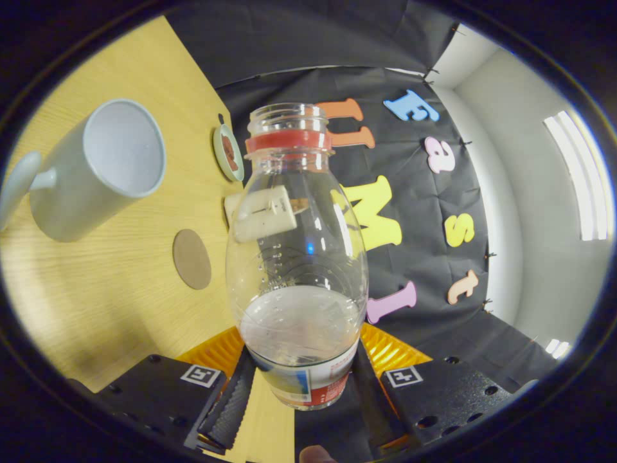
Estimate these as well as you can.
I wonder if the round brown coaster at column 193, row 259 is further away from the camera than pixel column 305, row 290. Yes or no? yes
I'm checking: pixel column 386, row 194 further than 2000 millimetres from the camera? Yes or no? no
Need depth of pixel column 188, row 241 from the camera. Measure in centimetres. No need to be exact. About 29 centimetres.
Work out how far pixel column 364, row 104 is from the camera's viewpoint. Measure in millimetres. The depth is 909 millimetres.
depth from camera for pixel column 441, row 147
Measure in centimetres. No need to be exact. That's 100 centimetres.
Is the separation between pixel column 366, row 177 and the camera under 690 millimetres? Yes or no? no
